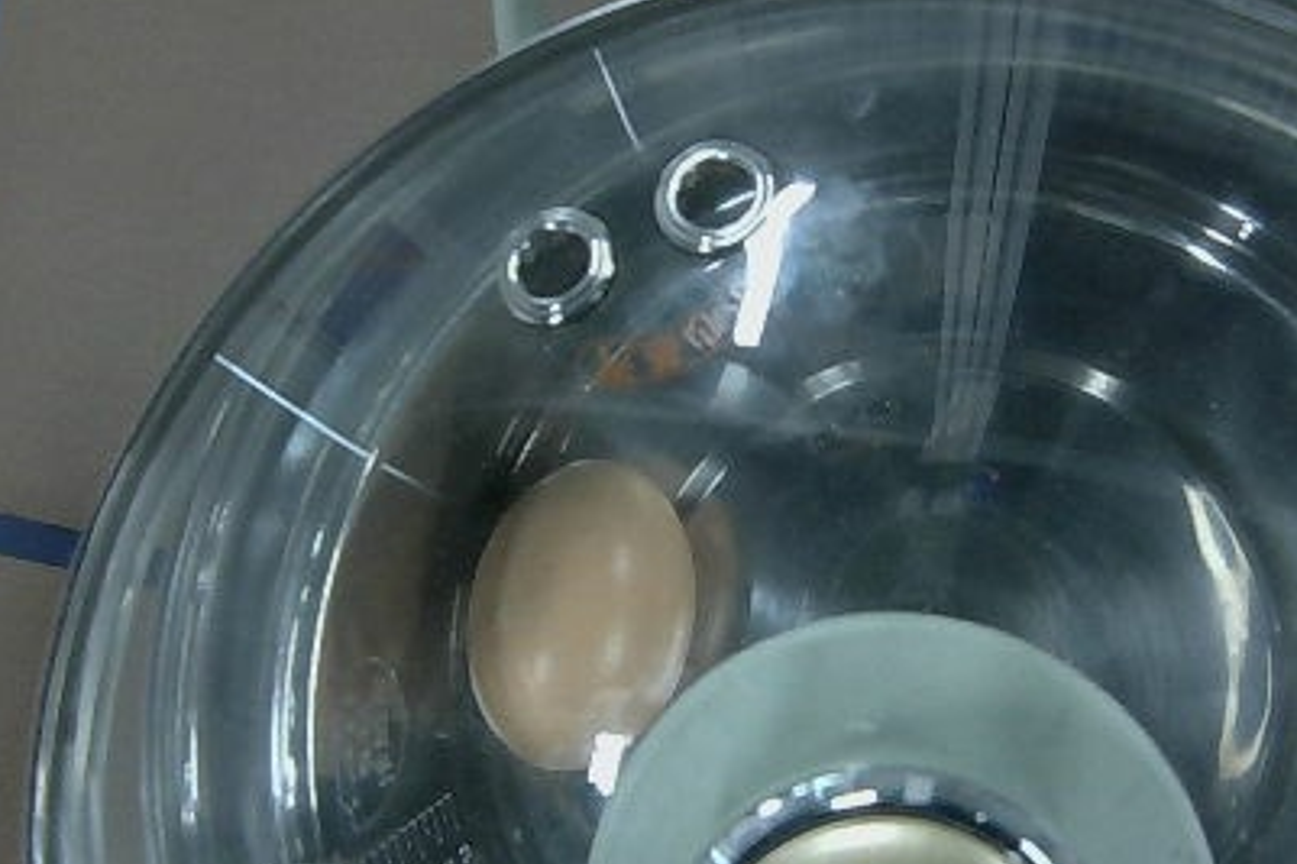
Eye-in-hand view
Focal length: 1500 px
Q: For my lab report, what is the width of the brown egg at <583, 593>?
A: Approximately 1.6 in.
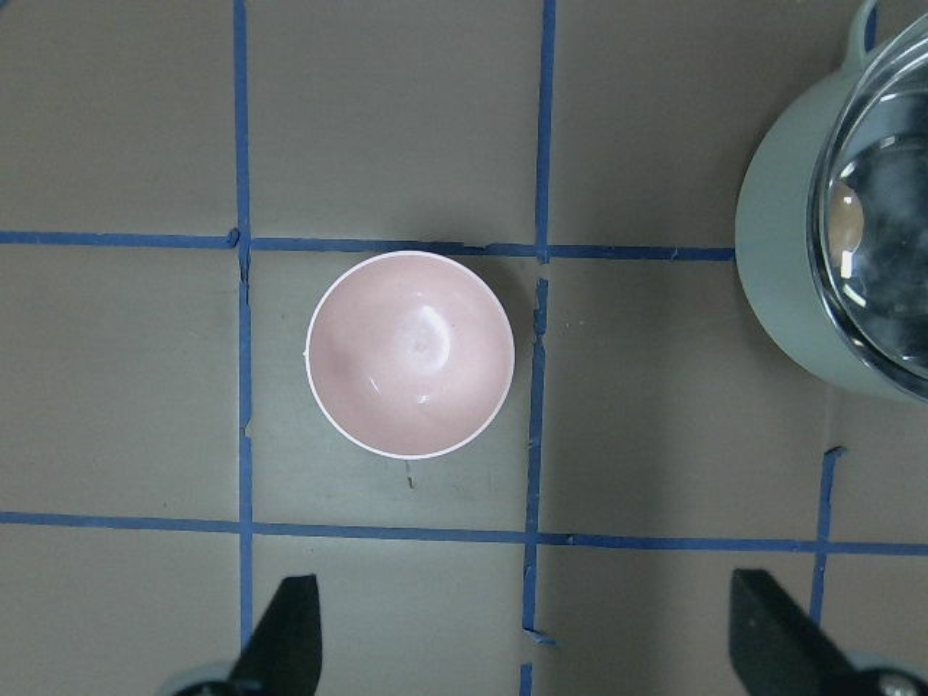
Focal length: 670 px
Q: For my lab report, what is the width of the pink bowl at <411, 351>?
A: Approximately 5.8 in.
